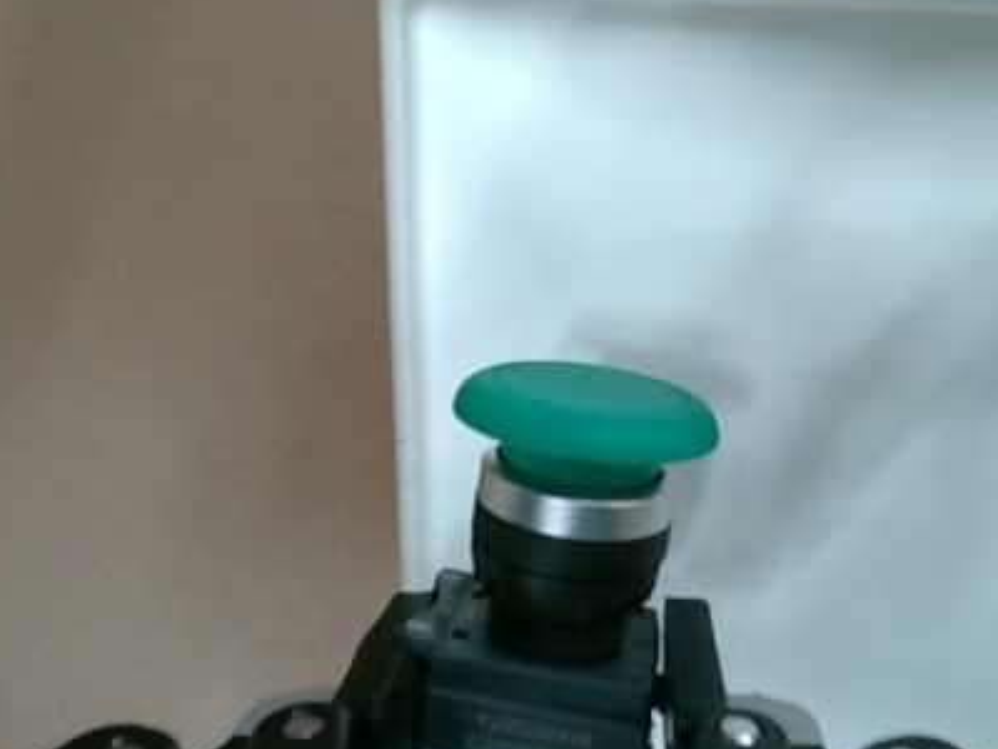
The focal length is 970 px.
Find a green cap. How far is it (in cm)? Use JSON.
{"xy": [580, 430], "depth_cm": 13.7}
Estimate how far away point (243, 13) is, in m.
0.253
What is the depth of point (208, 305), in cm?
27.9
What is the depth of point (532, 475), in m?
0.140
